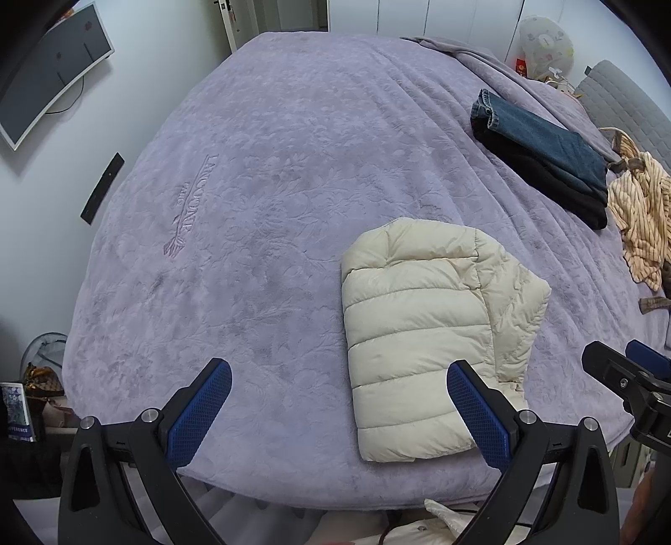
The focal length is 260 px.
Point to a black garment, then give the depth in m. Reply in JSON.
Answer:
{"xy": [545, 185], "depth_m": 0.432}

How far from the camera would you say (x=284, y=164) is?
442mm

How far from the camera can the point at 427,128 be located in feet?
1.564

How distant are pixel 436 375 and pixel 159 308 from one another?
40.8cm

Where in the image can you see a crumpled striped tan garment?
[642,218]

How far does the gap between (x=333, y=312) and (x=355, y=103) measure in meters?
0.538

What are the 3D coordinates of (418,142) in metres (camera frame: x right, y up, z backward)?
(0.171, 0.300, -0.462)

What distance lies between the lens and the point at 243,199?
0.414 metres

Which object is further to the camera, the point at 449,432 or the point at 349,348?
the point at 349,348

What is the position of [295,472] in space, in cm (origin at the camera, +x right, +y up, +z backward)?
(-5.3, -23.8, -26.5)

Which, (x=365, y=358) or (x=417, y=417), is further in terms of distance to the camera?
(x=365, y=358)

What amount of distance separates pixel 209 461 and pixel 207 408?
29.9 cm

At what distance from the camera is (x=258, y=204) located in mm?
409

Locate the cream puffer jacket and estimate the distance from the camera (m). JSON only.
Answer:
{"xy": [424, 336], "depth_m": 0.252}

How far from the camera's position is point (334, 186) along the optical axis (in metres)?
0.422

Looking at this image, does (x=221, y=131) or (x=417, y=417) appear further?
(x=221, y=131)

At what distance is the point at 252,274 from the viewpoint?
1.194ft

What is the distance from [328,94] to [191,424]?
2.464 ft

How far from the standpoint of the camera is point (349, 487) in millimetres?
253

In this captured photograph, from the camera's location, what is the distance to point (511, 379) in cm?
25.5
